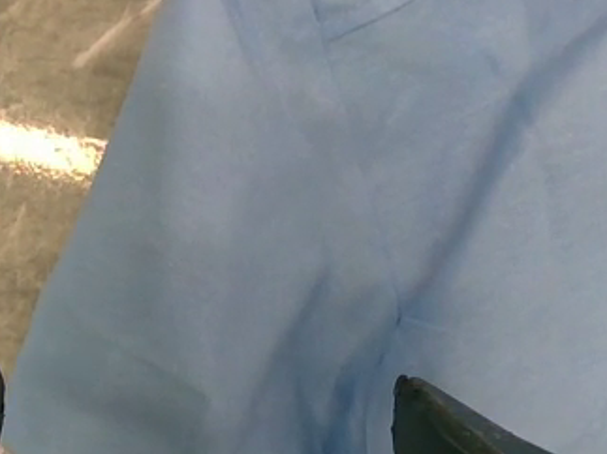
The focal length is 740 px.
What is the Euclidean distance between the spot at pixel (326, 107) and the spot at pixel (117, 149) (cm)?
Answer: I'd say 7.6 cm.
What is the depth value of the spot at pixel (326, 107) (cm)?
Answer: The camera is 27.3 cm from the spot at pixel (326, 107).
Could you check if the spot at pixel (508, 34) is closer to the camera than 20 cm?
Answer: nope
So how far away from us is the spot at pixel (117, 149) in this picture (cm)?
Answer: 25.2 cm from the camera.
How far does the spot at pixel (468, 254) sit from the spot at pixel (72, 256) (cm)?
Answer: Around 14.8 cm.
